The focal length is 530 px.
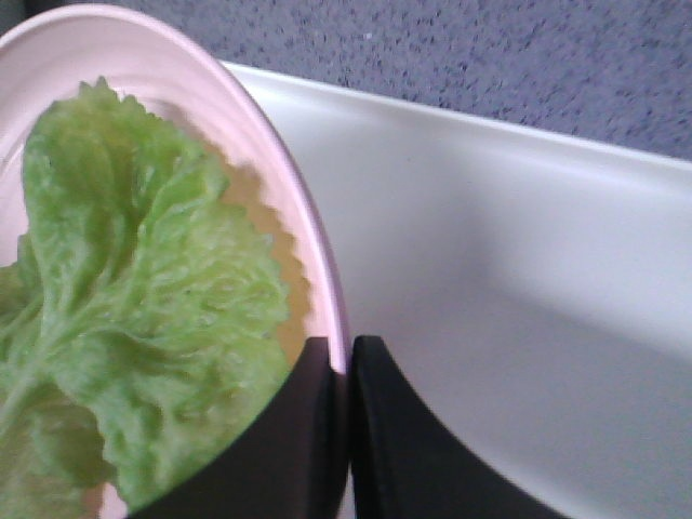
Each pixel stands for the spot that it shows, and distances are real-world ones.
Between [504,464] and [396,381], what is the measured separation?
0.426ft

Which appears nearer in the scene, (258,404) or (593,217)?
(258,404)

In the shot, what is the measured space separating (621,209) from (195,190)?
0.158 m

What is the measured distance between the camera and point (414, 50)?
0.857 ft

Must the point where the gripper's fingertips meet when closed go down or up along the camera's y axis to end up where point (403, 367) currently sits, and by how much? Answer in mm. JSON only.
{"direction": "down", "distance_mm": 22}

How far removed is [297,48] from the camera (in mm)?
288

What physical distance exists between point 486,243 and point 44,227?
0.160 metres

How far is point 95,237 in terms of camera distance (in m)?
0.147

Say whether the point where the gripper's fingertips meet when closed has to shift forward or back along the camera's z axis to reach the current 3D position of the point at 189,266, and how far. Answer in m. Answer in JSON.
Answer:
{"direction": "forward", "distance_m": 0.019}

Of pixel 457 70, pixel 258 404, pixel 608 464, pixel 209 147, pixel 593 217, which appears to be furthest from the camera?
pixel 457 70

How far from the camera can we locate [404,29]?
0.873 ft

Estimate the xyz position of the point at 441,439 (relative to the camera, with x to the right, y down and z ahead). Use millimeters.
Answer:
(14, 28, 77)

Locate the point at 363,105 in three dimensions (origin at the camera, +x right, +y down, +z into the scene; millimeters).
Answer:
(9, -67, 259)

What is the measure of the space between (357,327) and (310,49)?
0.494 feet

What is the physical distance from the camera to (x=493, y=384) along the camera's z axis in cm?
20.8

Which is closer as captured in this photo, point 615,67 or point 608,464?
point 608,464

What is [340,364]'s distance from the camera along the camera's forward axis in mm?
103

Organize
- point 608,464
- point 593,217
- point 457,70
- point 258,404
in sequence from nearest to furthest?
1. point 258,404
2. point 608,464
3. point 593,217
4. point 457,70

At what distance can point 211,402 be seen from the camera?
13.1 cm

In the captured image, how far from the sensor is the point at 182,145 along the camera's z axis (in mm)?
144

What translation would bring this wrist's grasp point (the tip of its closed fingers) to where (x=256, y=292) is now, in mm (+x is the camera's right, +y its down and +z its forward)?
(-22, -18, 13)

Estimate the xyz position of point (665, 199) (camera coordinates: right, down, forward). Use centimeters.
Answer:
(11.8, -1.6, 19.9)

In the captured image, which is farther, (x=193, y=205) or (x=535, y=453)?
(x=535, y=453)

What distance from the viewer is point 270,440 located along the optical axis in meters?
0.076

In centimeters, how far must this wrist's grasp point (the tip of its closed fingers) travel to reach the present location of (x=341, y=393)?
2.2

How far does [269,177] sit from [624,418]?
0.150 m

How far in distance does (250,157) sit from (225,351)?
5.0 centimetres
